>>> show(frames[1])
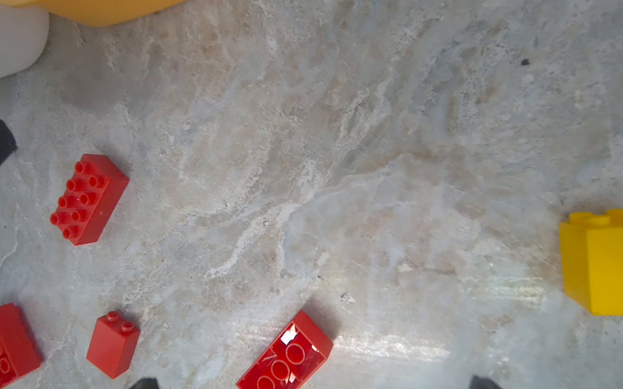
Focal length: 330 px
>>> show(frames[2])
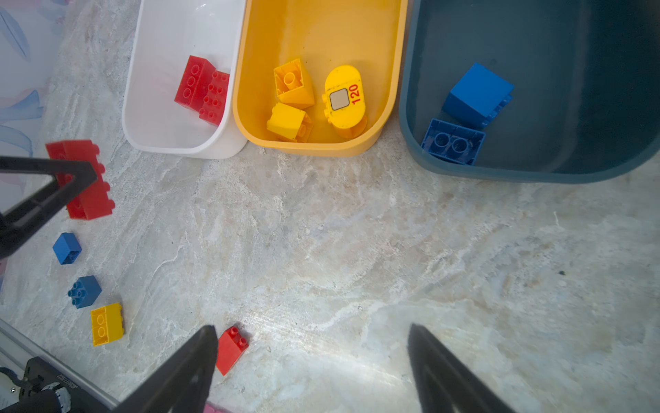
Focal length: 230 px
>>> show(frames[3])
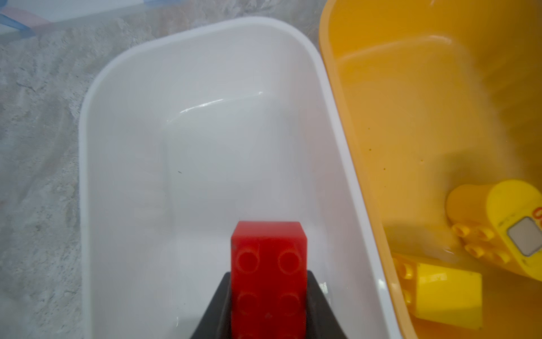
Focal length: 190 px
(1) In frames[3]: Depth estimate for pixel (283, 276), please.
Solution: 3.0 in
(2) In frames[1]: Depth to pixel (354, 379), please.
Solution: 8.5 in
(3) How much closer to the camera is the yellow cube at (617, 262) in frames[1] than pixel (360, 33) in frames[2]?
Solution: 5.0 in
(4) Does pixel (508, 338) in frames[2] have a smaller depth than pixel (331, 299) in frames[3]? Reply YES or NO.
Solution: NO
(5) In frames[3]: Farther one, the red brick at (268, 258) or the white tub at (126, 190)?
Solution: The white tub
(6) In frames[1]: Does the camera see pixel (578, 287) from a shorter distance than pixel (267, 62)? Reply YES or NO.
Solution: YES
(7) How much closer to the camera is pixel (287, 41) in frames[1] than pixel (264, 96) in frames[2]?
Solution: 2.3 in
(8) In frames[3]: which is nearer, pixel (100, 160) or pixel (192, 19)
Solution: Pixel (100, 160)
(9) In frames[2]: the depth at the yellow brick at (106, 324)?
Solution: 12.9 in
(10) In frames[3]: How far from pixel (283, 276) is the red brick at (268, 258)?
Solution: 0.4 in
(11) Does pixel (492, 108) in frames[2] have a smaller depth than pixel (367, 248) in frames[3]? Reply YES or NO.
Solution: NO
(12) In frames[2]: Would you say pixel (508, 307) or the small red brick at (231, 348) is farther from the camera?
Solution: The small red brick at (231, 348)
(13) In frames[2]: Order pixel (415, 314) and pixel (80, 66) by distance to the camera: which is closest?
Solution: Pixel (415, 314)
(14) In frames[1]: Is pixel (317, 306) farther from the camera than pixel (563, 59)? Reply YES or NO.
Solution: YES
